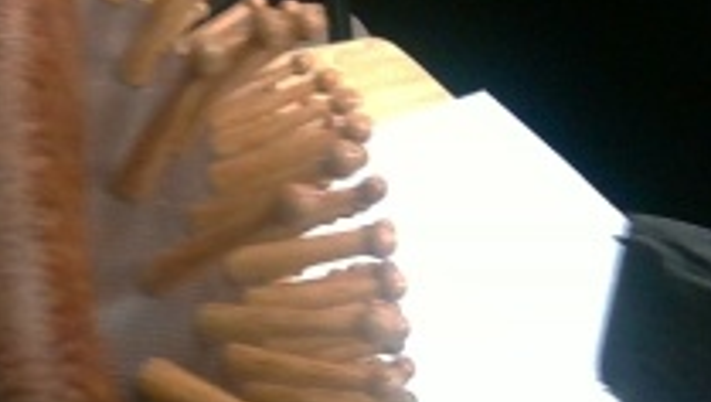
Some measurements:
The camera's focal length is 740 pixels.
What's the range from the camera to the surface at (505, 63)? Roughly is fine.
Answer:
1300 millimetres
How distant is the surface at (494, 291) from the surface at (583, 233)? Roughly is fine.
Answer:
114 millimetres
Which of the surface at (474, 32) and the surface at (494, 291) is at the greater distance from the camera?
Answer:
The surface at (474, 32)
Taking depth into account, what's the distance between the surface at (549, 267) and the surface at (505, 63)? Roughly is fine.
Answer:
881 millimetres
camera to the surface at (583, 233) distance pls
Roughly is fine.
Answer:
515 millimetres
Looking from the camera, how much further away is the surface at (386, 49) than the surface at (491, 209)? Roughly is fine.
Answer:
122 millimetres
How far is the surface at (474, 32) located from the surface at (491, 209)? Roughly is fine.
Answer:
912 millimetres
How far into the scene is the surface at (549, 267), counting from the camera? Roughly is fine.
Answer:
472 millimetres
